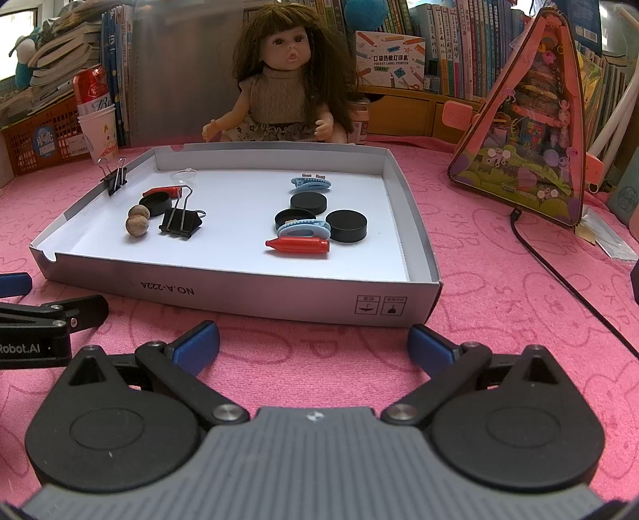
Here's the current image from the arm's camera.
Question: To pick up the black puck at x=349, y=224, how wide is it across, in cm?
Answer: Something like 2.8 cm.

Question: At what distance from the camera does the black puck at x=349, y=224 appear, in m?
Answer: It's roughly 0.227 m from the lens.

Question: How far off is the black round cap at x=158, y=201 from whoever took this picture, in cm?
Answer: The black round cap at x=158, y=201 sits about 25.7 cm away.

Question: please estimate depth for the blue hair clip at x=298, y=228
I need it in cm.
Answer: It's 21.7 cm away.

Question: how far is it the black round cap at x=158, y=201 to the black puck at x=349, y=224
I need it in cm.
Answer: It comes to 18.2 cm.

